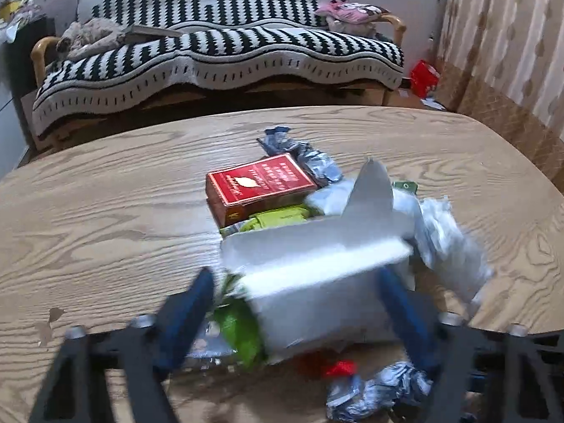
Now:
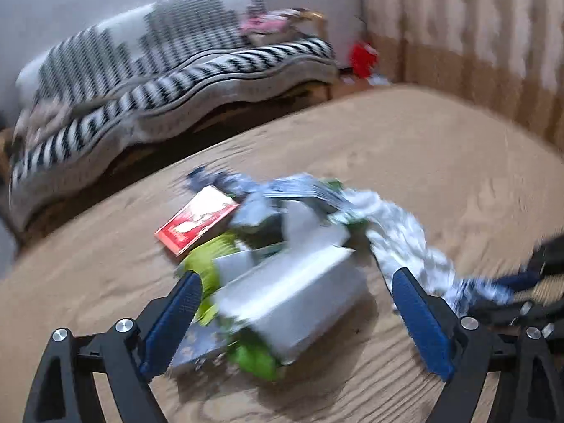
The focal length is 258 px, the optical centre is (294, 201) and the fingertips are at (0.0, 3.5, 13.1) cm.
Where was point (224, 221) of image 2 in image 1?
[297, 195]
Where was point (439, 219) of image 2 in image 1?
[495, 257]
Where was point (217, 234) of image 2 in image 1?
[283, 205]
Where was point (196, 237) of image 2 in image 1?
[253, 196]
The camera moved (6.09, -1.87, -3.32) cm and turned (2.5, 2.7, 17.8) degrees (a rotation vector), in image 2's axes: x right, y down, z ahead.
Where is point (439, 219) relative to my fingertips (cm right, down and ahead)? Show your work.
Match in image 1: (495, 257)
Lens distortion: too large to triangulate
Depth ≈ 26.3 cm
Right of the camera ≈ 16.8 cm
Down from the camera ≈ 2.1 cm
Offset = (right, down, depth) - fingertips = (16.8, 2.1, 26.3) - (0.0, 3.5, 13.1) = (16.8, -1.4, 13.2) cm
Is that point where the fingertips would close? no
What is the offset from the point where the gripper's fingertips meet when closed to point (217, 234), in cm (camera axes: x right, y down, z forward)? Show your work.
Match in image 1: (283, 205)
Lens distortion: small
Corrected for the turn = (283, 205) rotated by (-2.5, -2.7, -17.8) degrees = (274, 221)
Parallax in x = 274 - 217 = 57 px
Pixels from centre = 274 - 294 = -20 px
Depth = (focal length · move right - pixels from centre · move ahead) / parallax = (258 · 6.09 - (-20) · (-3.32)) / 57 = (1571.22 - 66.4) / 57 = 1504.82 / 57 = 26.4 cm
Right of the camera ≈ -8.1 cm
Down from the camera ≈ 3.5 cm
Offset = (right, down, depth) - fingertips = (-8.1, 3.5, 26.4) - (0.0, 3.5, 13.1) = (-8.1, 0.0, 13.3) cm
Is that point where the fingertips would close? no
